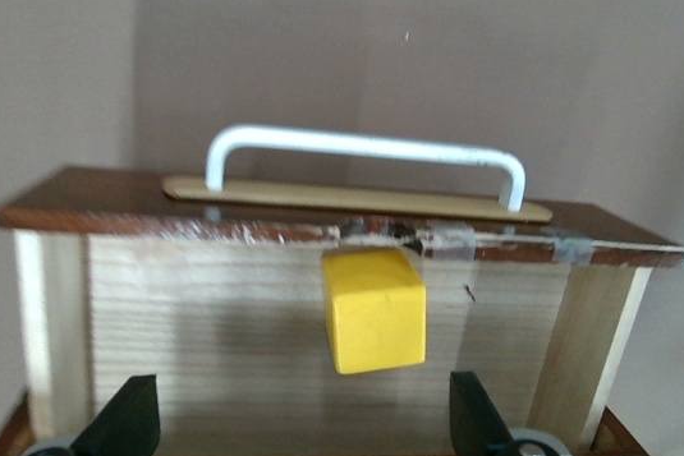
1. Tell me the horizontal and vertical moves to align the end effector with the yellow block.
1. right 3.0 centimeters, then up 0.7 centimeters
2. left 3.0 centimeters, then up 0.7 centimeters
1
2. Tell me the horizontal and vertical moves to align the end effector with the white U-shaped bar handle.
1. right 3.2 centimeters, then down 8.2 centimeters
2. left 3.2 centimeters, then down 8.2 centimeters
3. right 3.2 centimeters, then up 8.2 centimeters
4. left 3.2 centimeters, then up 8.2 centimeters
4
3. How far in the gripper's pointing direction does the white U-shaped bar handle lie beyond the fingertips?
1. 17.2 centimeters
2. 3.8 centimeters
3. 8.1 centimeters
3
